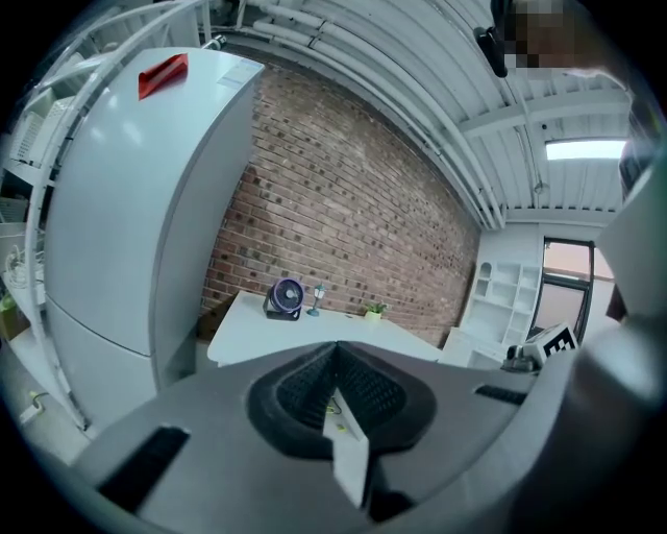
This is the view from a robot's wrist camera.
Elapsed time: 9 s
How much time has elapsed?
9 seconds
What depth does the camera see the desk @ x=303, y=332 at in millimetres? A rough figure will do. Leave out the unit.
640
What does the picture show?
A wide-angle gripper camera view of a room with a brick wall, a tall pale refrigerator-like cabinet, and a white table holding a few small items.
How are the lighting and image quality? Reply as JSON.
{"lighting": "bright indoor light", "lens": "fisheye distortion", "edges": "dark corners"}
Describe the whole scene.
A fisheye view looks past a dark gripper into a room with a brick wall and a white ceiling with exposed pipes. A tall pale refrigerator-like cabinet and white shelving stand on the left, and a white table with a purple-rimmed fan, a small lantern-like item and a potted plant is in the middle. White shelves and a window are on the right, and part of a person with a blurred face is at the upper right.
